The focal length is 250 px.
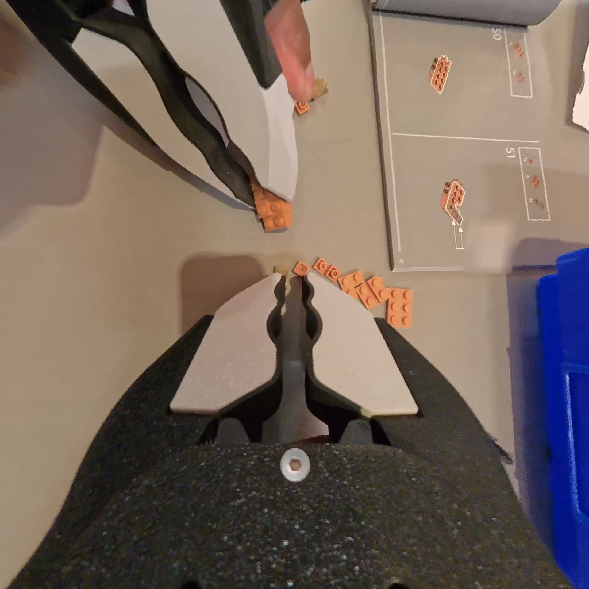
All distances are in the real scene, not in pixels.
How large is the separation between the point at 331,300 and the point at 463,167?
15.2 centimetres

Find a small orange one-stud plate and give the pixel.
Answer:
(301, 268)

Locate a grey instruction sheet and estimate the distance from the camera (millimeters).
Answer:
(446, 143), 172 millimeters

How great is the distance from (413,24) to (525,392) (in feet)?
0.874

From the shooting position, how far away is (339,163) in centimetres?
16.4

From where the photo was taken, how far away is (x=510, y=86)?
0.183 m

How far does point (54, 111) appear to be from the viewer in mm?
144

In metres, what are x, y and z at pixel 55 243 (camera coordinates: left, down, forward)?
(0.132, -0.028, 0.137)

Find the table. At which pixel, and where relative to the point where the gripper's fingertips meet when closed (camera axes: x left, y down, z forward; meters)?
(95, 286), offset (0.110, 0.005, -0.007)

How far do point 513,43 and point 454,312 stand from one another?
212 millimetres

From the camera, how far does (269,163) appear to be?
108 millimetres

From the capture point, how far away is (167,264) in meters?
0.144

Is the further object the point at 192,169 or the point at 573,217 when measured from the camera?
the point at 573,217

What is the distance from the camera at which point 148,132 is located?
11.5 cm

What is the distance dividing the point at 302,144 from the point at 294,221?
5.4cm

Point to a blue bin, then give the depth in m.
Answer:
[567,350], 0.136 m

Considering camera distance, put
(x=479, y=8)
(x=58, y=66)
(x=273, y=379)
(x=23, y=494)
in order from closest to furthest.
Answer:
(x=273, y=379) < (x=23, y=494) < (x=58, y=66) < (x=479, y=8)

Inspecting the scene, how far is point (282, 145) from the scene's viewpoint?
10.4 centimetres

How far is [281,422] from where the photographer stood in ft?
0.466

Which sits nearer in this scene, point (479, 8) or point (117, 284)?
point (117, 284)

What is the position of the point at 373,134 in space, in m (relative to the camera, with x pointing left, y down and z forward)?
(-0.054, -0.110, 0.170)
